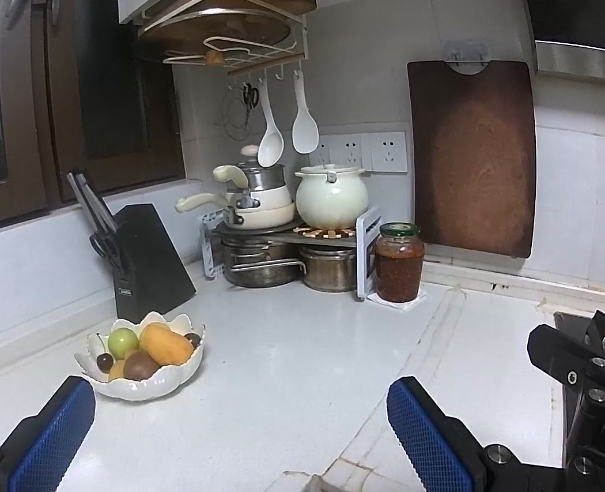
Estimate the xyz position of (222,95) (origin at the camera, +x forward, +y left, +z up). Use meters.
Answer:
(0.867, 0.199, 0.405)

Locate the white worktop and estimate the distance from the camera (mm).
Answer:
(302, 377), 477 mm

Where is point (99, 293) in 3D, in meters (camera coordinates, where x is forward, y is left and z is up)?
(0.659, 0.429, -0.097)

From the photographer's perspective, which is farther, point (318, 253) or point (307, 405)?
point (318, 253)

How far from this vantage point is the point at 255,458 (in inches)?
12.93

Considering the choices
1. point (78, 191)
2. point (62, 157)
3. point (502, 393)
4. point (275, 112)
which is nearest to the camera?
point (502, 393)

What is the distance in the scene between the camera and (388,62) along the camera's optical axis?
27.74 inches

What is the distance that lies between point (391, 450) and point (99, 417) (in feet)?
1.222

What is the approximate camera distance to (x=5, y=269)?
479 millimetres

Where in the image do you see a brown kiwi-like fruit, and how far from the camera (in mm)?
(140, 364), 413 mm

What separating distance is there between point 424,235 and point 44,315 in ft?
2.670

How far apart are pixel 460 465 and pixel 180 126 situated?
963 mm

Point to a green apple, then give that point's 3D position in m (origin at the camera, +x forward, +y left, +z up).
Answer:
(123, 341), at (0.474, 0.271, -0.143)

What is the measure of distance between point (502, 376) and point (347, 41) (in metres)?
0.745

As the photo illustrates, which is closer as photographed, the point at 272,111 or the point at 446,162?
the point at 446,162

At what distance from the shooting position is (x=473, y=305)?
0.661 meters

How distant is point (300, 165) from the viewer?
2.966 feet

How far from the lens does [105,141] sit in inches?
27.81

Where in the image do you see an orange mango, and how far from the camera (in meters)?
[166, 344], 0.428 meters

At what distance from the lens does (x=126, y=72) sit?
728 millimetres

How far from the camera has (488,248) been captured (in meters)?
0.673
